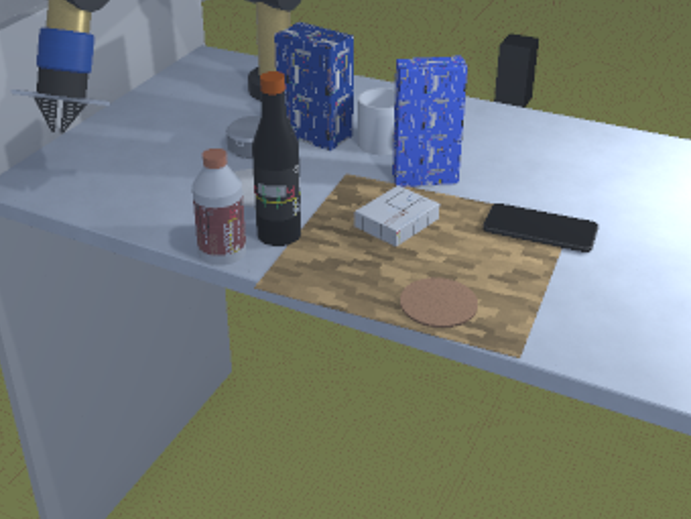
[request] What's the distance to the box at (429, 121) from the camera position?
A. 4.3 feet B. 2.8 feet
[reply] A. 4.3 feet
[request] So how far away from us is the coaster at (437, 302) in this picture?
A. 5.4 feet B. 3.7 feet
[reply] B. 3.7 feet
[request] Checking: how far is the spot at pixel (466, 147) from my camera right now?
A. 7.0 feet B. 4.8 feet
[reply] B. 4.8 feet
